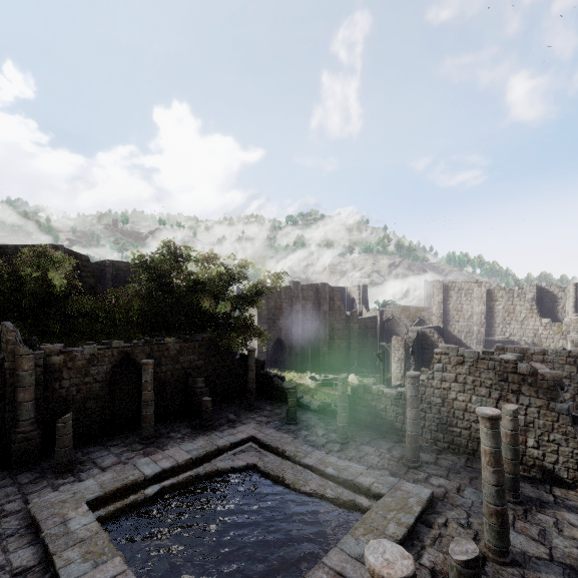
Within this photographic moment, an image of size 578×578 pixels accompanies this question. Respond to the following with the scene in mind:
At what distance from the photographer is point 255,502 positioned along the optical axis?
1163 cm

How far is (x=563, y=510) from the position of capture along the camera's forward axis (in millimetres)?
11256

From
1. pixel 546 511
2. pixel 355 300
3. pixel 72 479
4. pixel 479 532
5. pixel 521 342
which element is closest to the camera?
pixel 479 532

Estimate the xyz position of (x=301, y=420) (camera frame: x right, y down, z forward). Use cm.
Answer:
(69, 787, 1908)

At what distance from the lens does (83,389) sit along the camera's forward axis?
15546 millimetres

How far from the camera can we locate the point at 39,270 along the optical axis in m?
15.9

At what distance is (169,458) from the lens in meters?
13.2

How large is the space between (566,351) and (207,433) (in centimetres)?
2374

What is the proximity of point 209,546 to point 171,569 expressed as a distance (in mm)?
1192

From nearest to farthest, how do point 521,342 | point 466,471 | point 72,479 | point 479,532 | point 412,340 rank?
point 479,532 < point 72,479 < point 466,471 < point 412,340 < point 521,342

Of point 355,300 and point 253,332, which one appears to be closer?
point 253,332

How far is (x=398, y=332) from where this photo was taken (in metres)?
48.7

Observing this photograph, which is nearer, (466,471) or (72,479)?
(72,479)

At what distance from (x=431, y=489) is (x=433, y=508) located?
122cm

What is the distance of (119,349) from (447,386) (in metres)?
16.8

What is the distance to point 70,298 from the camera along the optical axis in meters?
19.5

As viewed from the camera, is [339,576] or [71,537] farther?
[71,537]

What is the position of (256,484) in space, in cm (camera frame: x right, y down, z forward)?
(-130, 788, 1279)

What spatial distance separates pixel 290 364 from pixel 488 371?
32.0 m

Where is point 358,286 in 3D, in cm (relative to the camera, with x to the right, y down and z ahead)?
(1160, -19, 5451)

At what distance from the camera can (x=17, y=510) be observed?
10.4 m

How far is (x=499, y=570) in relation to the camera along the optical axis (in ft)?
28.2

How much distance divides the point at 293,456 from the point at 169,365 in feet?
30.6
